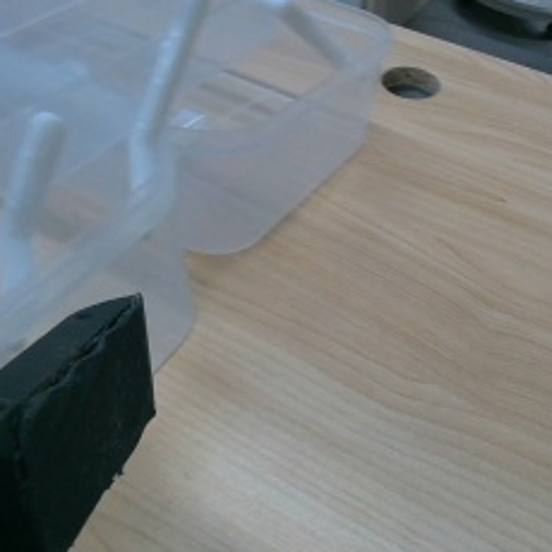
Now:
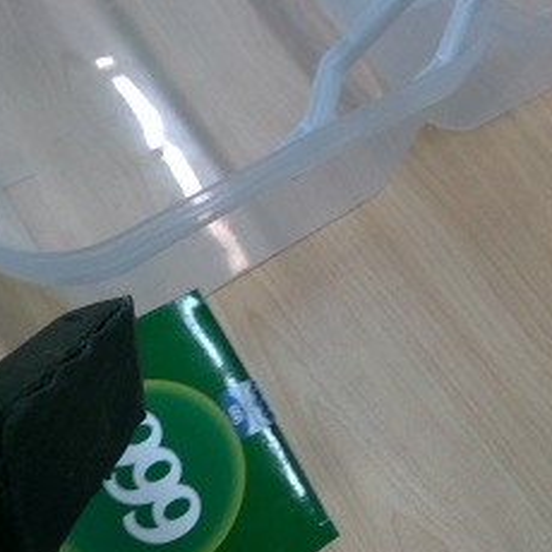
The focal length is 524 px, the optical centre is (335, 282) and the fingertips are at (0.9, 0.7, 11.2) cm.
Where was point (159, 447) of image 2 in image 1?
out of view
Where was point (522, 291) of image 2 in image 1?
[361, 365]
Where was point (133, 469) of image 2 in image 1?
out of view
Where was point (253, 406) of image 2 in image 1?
out of view
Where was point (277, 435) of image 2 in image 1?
out of view
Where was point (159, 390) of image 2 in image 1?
out of view
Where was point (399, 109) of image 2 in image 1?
[107, 246]
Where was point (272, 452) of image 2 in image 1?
out of view
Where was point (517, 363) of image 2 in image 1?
[382, 437]
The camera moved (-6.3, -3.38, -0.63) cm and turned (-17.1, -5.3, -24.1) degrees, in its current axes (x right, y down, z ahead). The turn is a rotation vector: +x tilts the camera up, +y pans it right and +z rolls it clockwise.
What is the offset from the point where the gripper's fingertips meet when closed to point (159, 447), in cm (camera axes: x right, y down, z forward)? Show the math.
Match in image 1: out of view, so can't triangulate
Depth by eye ≈ 14.6 cm
Right of the camera = (x - centre x) * depth / focal length = (159 - 335) * 14.6 / 524 = -4.9 cm
Down from the camera = (y - centre y) * depth / focal length = (447 - 282) * 14.6 / 524 = 4.6 cm
Offset = (right, down, depth) - fingertips = (-4.9, 4.6, 14.6) - (0.9, 0.7, 11.2) = (-5.8, 3.9, 3.4) cm
Between the fingers? no
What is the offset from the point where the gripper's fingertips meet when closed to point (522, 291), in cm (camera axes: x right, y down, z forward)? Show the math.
Match in image 1: (361, 365)
Lens distortion: small
Without the rotation = (361, 365) rotated by (17.1, 5.3, 24.1) degrees = (405, 226)
Disparity in x = 405 - 522 = -117 px
Pixels from centre = 405 - 335 = 70 px
Depth = (focal length * move right - pixels from centre * move ahead) / disparity = (524 * (-6.3) - 70 * (-0.63)) / (-117) = (-3301.2 - (-44.1)) / (-117) = -3257.1 / (-117) = 27.8 cm
Right of the camera = (x - centre x) * depth / focal length = (522 - 335) * 27.8 / 524 = 9.9 cm
Down from the camera = (y - centre y) * depth / focal length = (291 - 282) * 27.8 / 524 = 0.5 cm
Offset = (right, down, depth) - fingertips = (9.9, 0.5, 27.8) - (0.9, 0.7, 11.2) = (9.0, -0.2, 16.6) cm
Between the fingers? no
